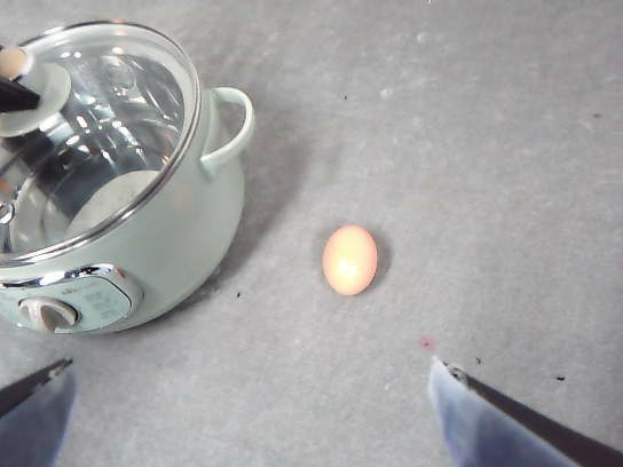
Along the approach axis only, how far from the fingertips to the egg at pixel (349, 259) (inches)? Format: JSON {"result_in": 10.0}
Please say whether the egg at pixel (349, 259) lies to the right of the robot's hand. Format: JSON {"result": true}
